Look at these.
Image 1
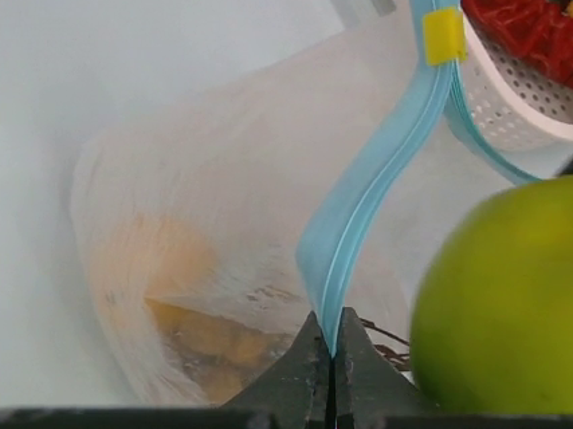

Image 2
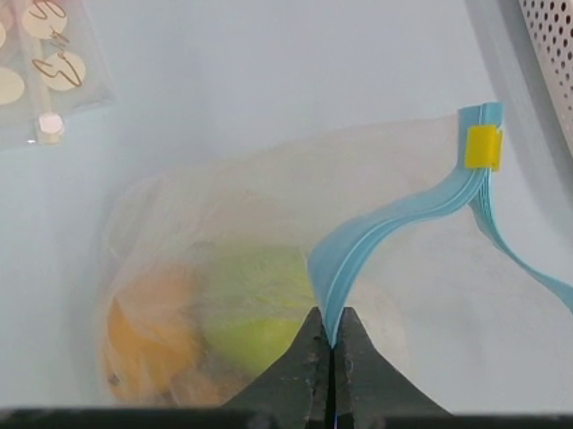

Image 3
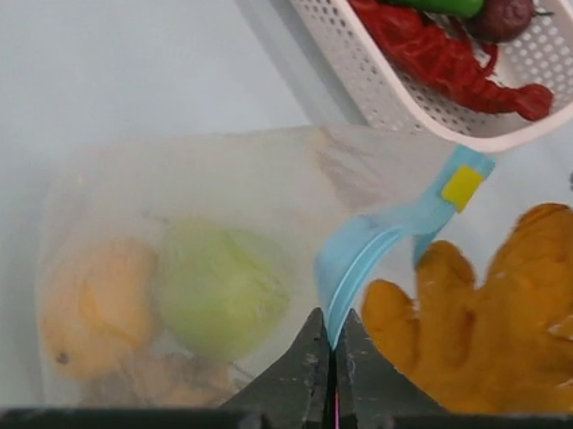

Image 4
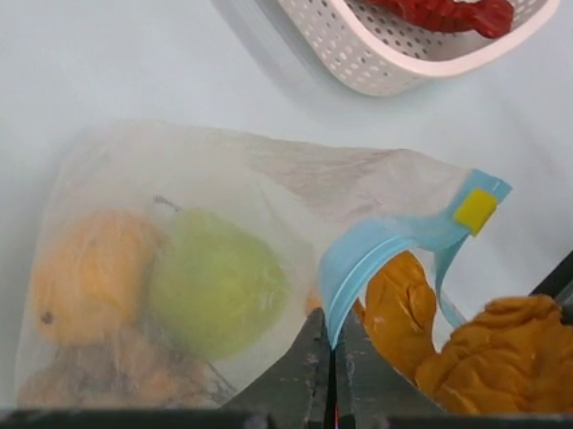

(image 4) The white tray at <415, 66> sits 352 mm from the camera.
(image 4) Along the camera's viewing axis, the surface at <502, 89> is 491 mm out.
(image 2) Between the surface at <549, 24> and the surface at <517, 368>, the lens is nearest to the surface at <517, 368>.
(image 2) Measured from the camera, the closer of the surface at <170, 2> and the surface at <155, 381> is the surface at <155, 381>.
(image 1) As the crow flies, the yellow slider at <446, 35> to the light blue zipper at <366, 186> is 44 mm.
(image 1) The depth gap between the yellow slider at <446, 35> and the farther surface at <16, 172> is 214 mm.
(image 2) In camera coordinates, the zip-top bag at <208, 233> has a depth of 349 mm.
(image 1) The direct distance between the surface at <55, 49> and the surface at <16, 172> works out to 88 mm.
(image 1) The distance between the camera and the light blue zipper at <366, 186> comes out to 131 mm.
